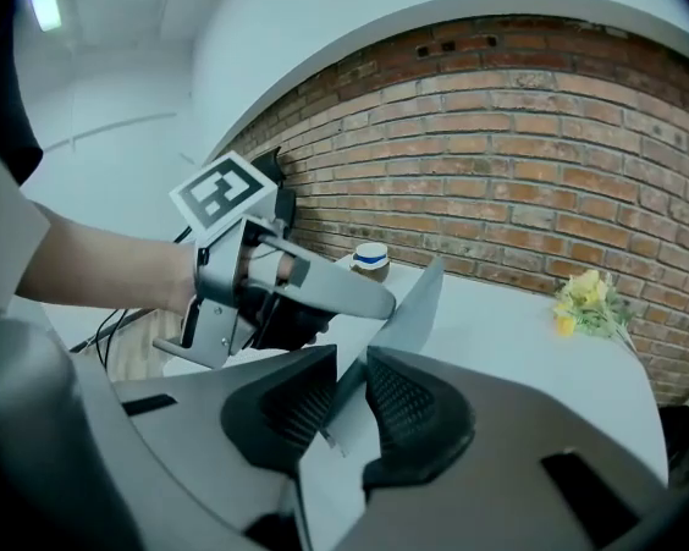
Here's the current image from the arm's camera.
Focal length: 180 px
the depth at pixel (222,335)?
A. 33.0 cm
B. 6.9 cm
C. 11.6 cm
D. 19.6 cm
C.
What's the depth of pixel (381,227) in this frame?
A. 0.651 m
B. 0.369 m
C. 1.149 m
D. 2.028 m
A.
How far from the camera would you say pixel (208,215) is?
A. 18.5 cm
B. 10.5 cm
B.
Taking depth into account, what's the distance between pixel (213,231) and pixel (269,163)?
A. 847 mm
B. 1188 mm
A.
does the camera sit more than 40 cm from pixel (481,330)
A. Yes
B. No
B.
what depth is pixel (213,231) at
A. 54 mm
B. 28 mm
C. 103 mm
C.
